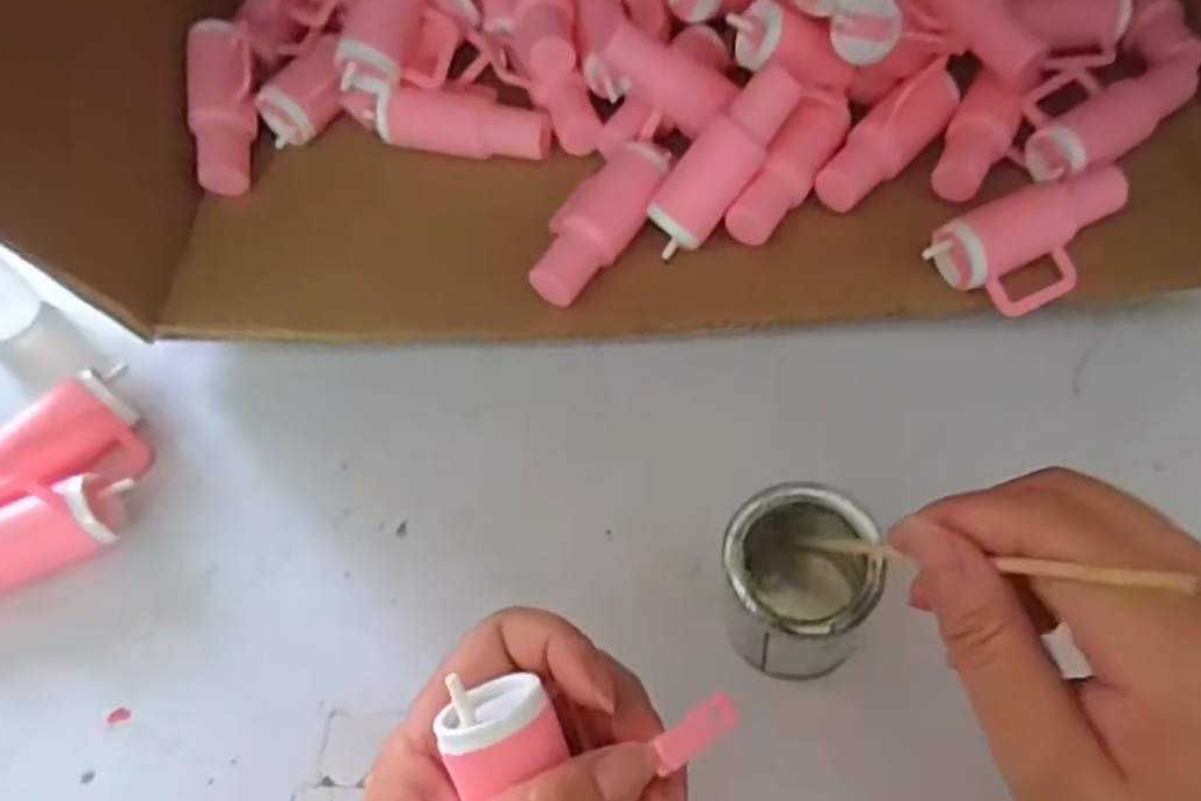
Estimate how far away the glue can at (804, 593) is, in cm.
28.6
